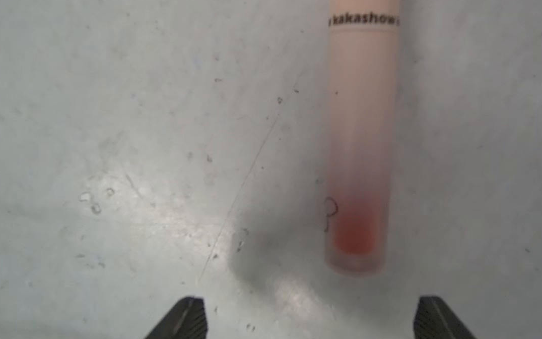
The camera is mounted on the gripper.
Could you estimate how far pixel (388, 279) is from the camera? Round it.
11 centimeters.
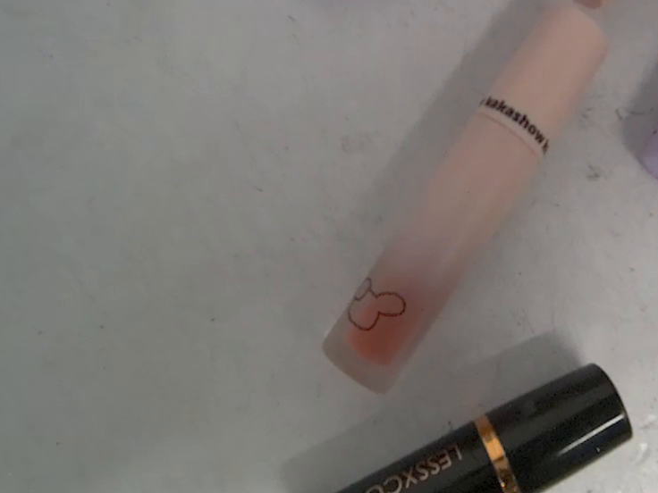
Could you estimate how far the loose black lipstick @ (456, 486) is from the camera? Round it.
12 centimeters.
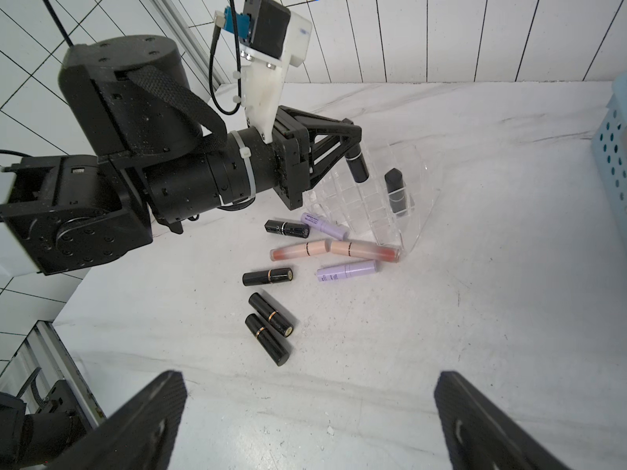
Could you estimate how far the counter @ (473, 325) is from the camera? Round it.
29 centimeters.
